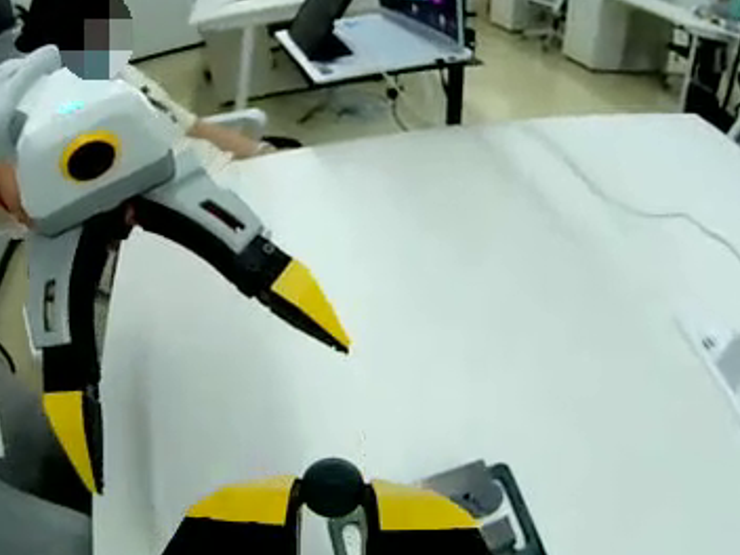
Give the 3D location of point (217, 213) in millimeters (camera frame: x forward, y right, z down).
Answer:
(214, -76, -32)

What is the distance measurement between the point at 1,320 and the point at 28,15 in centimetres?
125.0

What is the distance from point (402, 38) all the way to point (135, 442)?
73.0 cm

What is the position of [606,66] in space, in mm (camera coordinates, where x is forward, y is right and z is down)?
(2948, 1959, -1658)

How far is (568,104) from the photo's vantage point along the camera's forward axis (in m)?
2.49

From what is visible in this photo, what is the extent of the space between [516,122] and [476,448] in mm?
566

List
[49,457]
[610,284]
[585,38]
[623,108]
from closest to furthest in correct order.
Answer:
[49,457] < [610,284] < [623,108] < [585,38]

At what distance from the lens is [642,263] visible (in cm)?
45.5

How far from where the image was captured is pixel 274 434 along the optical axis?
0.32m

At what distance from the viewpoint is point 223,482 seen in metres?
0.29

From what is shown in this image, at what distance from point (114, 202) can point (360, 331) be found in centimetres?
25.1

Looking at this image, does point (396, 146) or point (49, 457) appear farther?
point (396, 146)

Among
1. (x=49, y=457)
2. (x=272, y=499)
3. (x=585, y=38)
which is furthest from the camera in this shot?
(x=585, y=38)

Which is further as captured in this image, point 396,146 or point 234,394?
point 396,146

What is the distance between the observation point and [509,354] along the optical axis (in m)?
0.38

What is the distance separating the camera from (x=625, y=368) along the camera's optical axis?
35.8 centimetres

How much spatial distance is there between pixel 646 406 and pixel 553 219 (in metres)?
0.26

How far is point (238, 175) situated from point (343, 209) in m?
0.17

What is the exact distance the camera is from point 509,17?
3556mm

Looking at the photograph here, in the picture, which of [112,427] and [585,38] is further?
[585,38]

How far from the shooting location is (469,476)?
0.26m

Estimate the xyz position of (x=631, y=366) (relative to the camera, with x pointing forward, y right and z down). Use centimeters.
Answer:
(35.9, 24.6, 8.3)

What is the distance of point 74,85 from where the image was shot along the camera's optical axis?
0.15 metres
